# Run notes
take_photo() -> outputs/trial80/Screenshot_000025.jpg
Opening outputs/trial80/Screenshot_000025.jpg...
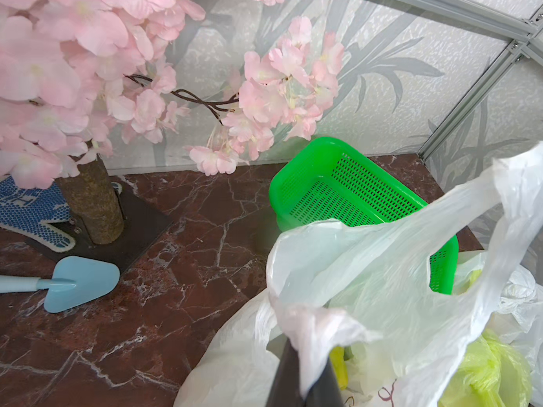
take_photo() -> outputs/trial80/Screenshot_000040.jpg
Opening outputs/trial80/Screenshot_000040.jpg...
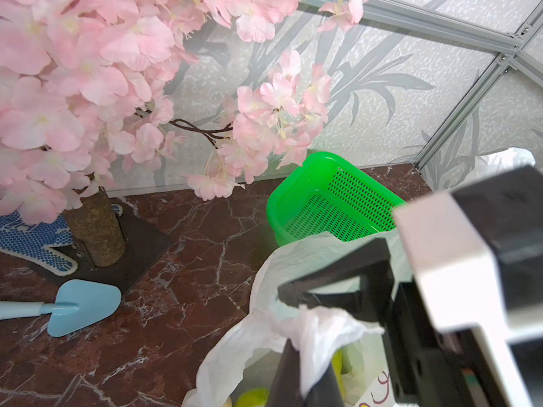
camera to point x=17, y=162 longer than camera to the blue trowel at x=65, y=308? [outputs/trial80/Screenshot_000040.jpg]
No
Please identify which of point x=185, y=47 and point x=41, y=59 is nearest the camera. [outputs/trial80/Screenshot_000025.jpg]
Point x=41, y=59, it seems.
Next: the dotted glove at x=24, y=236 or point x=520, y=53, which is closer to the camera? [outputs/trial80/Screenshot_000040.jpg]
The closer one is the dotted glove at x=24, y=236.
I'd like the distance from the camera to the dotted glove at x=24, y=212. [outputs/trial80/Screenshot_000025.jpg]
46.4 cm from the camera.
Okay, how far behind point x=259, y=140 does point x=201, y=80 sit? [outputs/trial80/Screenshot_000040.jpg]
Estimated 21.6 cm.
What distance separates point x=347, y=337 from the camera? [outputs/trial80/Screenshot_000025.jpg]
Roughly 8.7 cm.
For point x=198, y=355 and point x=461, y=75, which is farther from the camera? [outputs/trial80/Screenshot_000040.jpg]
Point x=461, y=75 is the more distant one.
